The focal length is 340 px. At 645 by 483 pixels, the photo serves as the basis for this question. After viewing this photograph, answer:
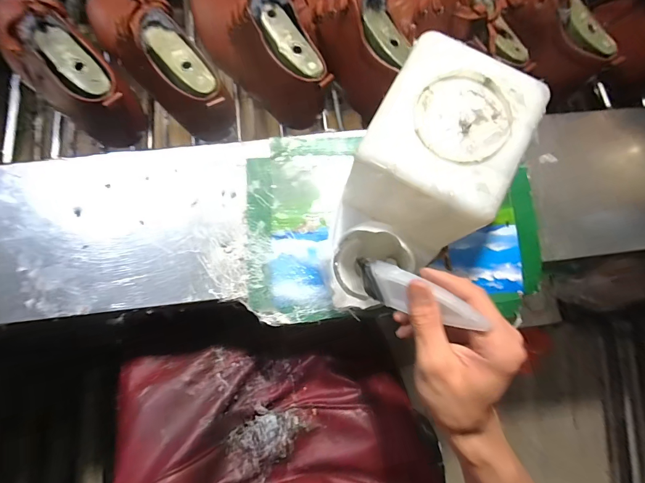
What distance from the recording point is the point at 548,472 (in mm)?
983

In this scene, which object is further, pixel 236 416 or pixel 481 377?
pixel 236 416

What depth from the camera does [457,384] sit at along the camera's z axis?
0.846 feet

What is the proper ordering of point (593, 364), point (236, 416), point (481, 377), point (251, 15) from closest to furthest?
point (481, 377), point (251, 15), point (236, 416), point (593, 364)

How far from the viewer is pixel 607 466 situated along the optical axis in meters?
1.005

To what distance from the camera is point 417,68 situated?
11.85 inches

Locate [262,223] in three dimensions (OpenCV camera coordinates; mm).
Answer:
(-75, -23, 430)

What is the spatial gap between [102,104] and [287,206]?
0.815ft

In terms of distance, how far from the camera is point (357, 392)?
1.549ft

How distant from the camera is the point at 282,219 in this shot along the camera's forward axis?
43.3cm

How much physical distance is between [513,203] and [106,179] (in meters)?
0.533

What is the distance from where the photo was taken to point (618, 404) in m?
1.019

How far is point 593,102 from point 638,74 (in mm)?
73

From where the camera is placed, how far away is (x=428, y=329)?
270mm

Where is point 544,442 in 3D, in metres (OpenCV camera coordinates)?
(0.655, 0.593, 1.011)

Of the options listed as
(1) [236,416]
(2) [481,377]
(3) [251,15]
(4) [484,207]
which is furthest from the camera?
(1) [236,416]

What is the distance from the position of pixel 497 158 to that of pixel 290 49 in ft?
0.937

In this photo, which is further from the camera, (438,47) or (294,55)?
(294,55)

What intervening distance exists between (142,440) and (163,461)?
1.49 inches

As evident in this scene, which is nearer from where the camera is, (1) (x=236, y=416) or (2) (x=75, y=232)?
(2) (x=75, y=232)

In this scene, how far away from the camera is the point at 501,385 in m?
0.248

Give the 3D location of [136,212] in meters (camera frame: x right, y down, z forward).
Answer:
(-0.240, -0.037, 0.443)

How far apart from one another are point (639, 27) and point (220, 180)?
642 mm
